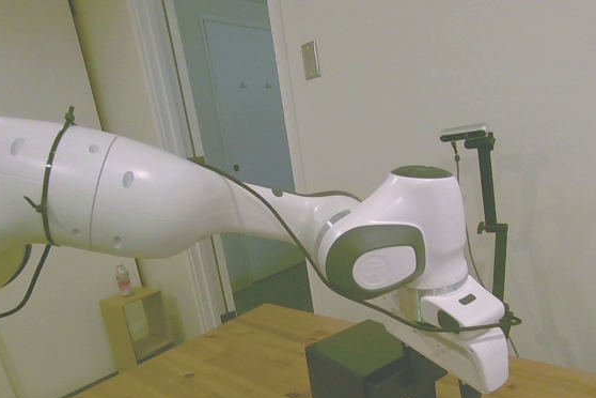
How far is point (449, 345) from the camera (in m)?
0.509
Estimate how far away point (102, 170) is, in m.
0.338
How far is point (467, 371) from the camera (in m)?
0.493
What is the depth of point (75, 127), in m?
0.356
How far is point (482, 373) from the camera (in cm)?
46.5
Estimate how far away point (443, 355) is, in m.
0.523
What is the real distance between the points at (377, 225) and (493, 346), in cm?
18.6
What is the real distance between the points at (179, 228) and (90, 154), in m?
0.091
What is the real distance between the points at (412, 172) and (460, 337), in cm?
18.8
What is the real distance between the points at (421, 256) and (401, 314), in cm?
15.9
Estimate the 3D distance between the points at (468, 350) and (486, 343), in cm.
2.9
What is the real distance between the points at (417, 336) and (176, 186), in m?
0.356
